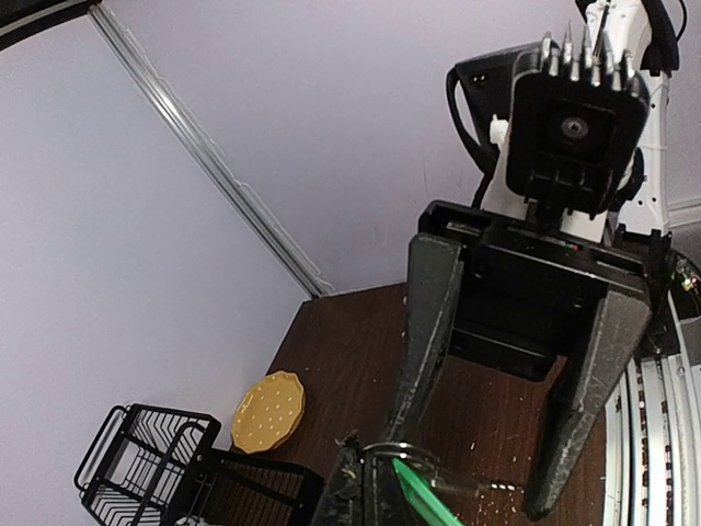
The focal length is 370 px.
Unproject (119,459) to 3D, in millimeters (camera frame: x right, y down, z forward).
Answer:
(-411, 317, 481)

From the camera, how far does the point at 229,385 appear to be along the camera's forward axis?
74.9 cm

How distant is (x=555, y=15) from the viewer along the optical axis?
392 millimetres

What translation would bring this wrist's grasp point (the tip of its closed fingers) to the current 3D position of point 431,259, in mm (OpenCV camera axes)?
(24, -57, 36)

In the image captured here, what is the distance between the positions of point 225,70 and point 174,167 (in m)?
0.24

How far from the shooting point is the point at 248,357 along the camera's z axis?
0.81 m

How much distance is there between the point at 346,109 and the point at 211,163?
366mm

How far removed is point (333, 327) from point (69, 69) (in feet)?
2.73

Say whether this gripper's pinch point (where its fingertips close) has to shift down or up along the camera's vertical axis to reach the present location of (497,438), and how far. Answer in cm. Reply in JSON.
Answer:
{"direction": "down", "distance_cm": 17.0}

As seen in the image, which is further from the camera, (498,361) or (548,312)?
(498,361)

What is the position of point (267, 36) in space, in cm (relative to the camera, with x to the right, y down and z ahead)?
(-16.7, -42.3, 55.2)

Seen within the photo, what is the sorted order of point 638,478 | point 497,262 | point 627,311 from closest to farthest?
1. point 627,311
2. point 497,262
3. point 638,478

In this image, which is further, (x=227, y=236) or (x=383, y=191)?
(x=227, y=236)

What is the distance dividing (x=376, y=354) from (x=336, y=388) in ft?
0.33

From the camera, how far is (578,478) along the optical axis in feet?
1.11

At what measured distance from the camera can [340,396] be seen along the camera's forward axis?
2.159ft

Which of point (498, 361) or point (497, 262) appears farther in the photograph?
point (498, 361)

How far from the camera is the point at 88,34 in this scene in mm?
550

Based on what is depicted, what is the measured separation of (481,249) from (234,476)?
41.7 cm

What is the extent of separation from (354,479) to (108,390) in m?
0.66

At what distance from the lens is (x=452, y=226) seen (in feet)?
0.49

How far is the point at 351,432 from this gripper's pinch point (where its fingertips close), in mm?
533

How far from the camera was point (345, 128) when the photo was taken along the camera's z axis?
0.65 meters

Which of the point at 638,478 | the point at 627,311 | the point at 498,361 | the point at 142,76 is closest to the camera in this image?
the point at 627,311

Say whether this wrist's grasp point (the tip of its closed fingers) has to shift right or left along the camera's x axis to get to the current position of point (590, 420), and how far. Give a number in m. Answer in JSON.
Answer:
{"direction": "right", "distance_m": 0.068}

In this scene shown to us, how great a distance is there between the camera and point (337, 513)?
2.42 inches

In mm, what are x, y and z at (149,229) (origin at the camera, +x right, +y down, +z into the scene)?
(-431, -90, 663)
